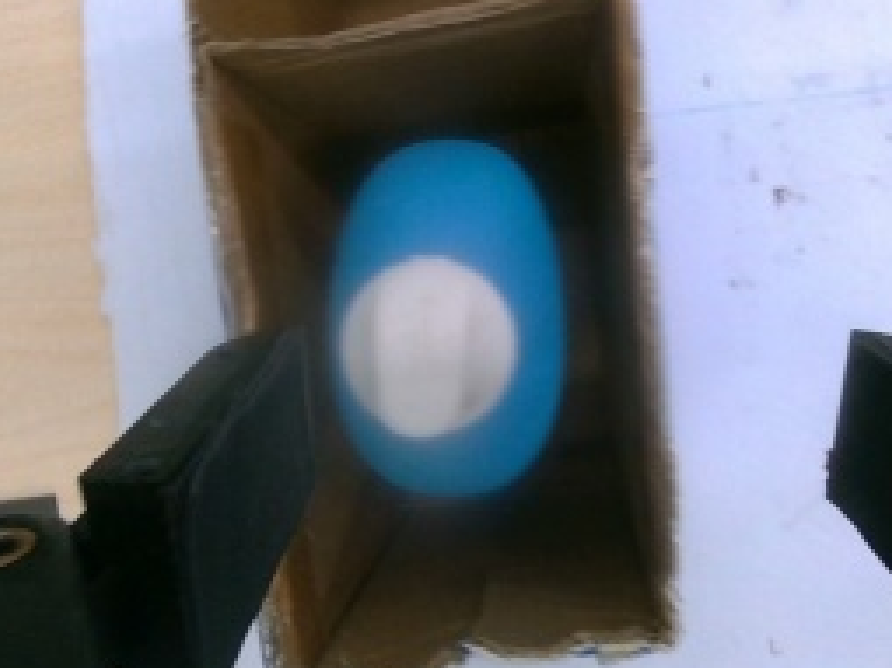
is the blurred bottle at (x=446, y=323) over 10 cm wide Nope
How long is the blurred bottle at (x=446, y=323) please? In centimetres, please. About 7.9 cm
What's the camera depth reading for the blurred bottle at (x=446, y=323)? In centimetres, please. About 13.9 cm
